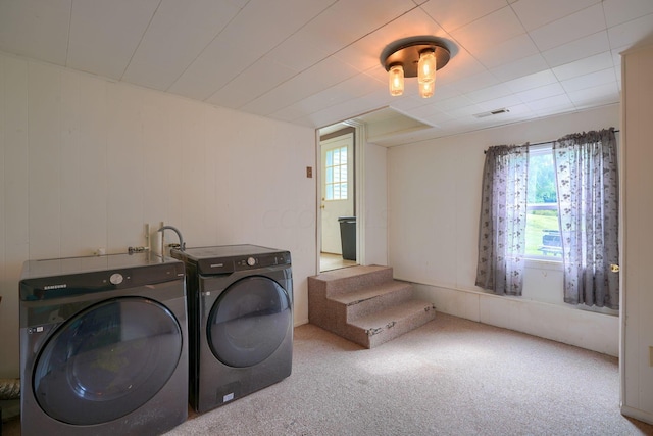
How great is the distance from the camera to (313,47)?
5.84ft

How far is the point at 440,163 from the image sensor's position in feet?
12.9

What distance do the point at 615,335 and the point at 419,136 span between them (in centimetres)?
279

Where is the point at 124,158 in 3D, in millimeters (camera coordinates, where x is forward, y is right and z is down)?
(2258, -1522, -447)

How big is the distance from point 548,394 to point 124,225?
3304 mm

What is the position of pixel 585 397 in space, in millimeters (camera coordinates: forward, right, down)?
(2064, 1786, 1240)

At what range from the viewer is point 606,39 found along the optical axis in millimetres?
1705

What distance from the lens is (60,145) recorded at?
6.60 ft

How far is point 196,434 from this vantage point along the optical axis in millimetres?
1713

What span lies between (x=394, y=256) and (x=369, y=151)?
1582 mm

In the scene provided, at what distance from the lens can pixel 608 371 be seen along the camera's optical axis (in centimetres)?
242

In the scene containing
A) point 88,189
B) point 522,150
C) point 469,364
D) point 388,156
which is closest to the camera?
point 88,189

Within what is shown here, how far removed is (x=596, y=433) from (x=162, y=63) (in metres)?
3.47

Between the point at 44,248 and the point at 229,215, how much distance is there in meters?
1.28

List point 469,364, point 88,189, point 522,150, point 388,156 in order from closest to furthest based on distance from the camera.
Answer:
point 88,189 → point 469,364 → point 522,150 → point 388,156

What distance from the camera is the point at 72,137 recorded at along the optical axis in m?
2.06

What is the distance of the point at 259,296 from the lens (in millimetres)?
2094

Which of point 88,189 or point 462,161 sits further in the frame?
point 462,161

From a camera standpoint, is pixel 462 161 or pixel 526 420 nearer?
pixel 526 420

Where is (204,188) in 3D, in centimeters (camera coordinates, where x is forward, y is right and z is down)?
(266, -109, -26)

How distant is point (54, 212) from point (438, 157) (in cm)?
391

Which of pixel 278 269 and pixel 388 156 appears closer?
pixel 278 269

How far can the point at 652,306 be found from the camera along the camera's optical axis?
1798 millimetres
